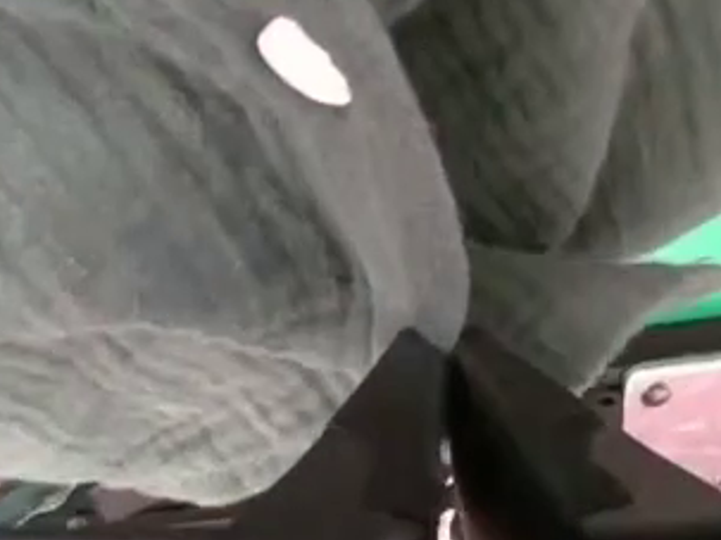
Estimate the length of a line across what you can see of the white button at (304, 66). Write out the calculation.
Physical size ≈ 1.4 cm
Opposite edges: (265, 27), (344, 106)
Size in pixels = √((344 − 265)² + (106 − 27)²) = 112 px
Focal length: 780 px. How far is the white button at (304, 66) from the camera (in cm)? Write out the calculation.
Depth = focal length × physical size ÷ size in pixels = 780 × 1.4 ÷ 112 = 9.8 cm
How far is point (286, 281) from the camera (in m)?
0.120
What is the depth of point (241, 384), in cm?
13.4
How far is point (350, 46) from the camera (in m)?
0.098
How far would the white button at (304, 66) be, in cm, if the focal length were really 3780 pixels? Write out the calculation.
Depth = focal length × physical size ÷ size in pixels = 3780 × 1.4 ÷ 112 = 47.2 cm
